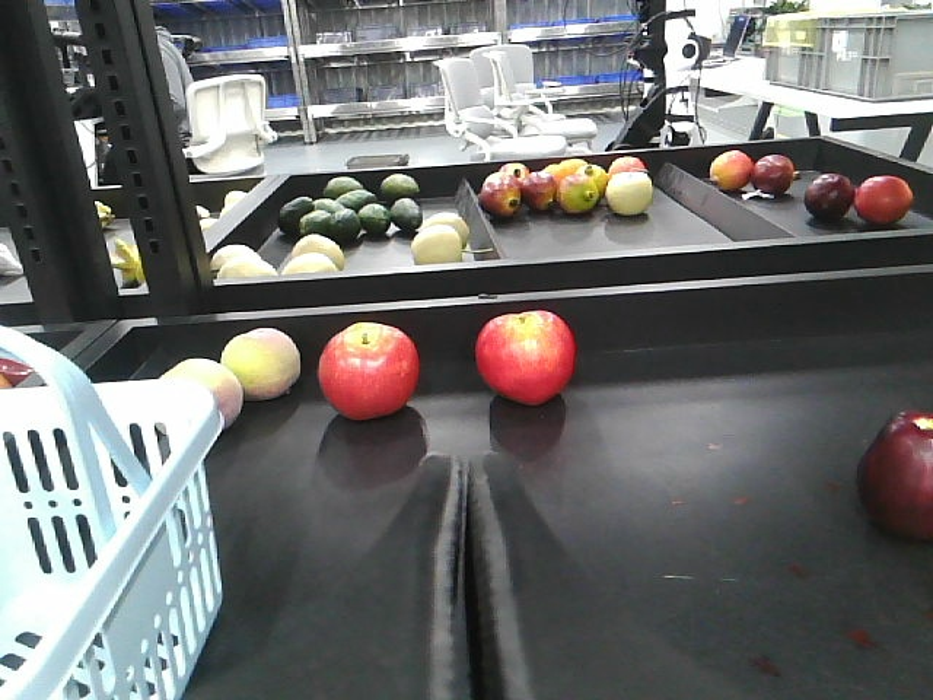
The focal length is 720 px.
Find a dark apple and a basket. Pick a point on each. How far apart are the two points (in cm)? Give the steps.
Dark apple: pixel (901, 474), depth ≈ 47.3 cm
Basket: pixel (89, 496), depth ≈ 32.1 cm
Offset in the image plane ≈ 45.1 cm
Depth offset = 47.3 - 32.1 = 15.2 cm
Total distance = sqrt(offset in the image plane^2 + depth offset^2) = sqrt(45.1^2 + 15.2^2) = 47.6 cm
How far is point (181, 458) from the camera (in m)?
0.38
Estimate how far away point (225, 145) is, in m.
3.33
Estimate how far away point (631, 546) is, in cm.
51.3
